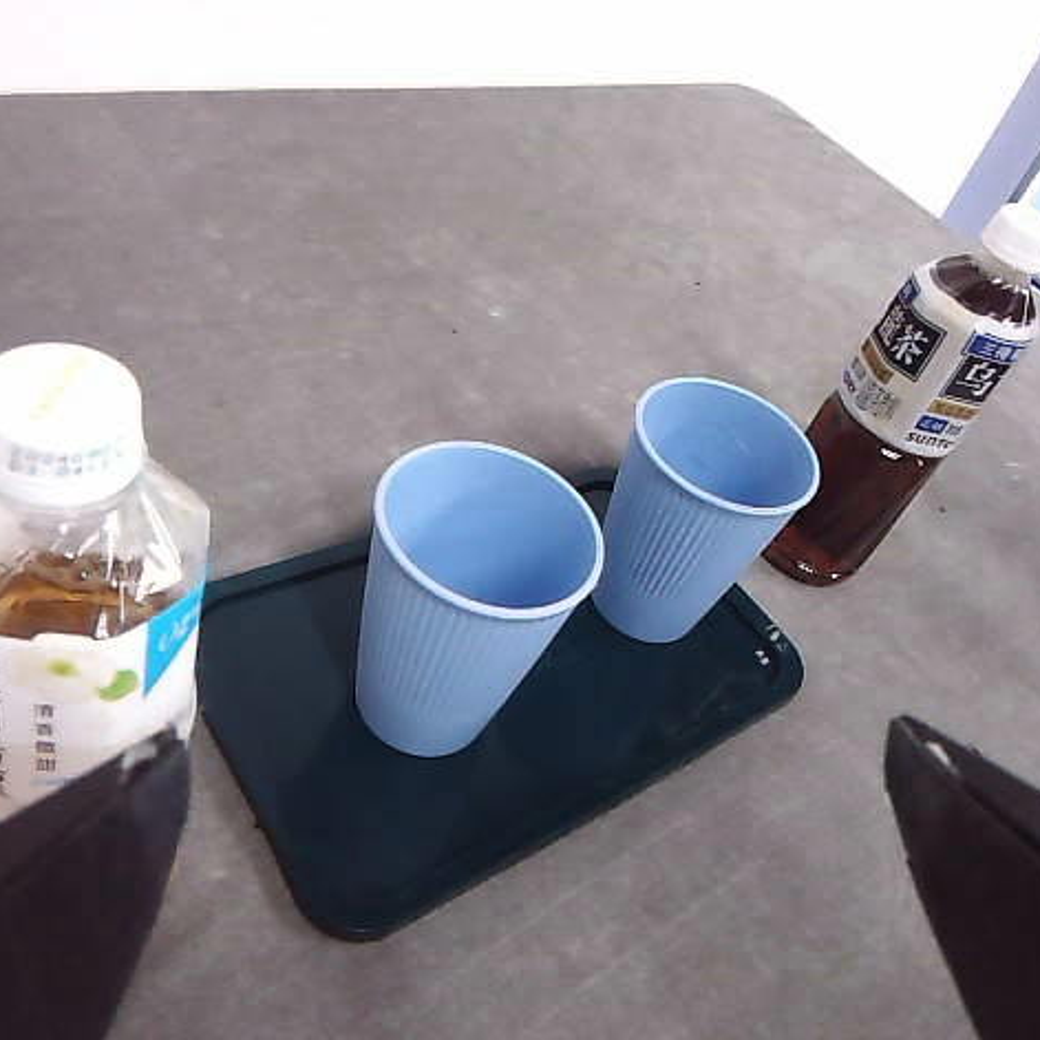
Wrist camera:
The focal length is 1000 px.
dist the oolong bottle at pixel column 913, row 400 to the jasmine bottle at pixel column 49, row 588? -> Estimated: 15.1 in.
Estimate the oolong bottle at pixel column 913, row 400's real width, not how big it looks in the image. -> Best guess: 2.5 in.
Which of these two is further from the camera: the oolong bottle at pixel column 913, row 400, the jasmine bottle at pixel column 49, row 588? -> The oolong bottle is further away.
Can you estimate how long the oolong bottle at pixel column 913, row 400 is? -> Around 8.5 in long.
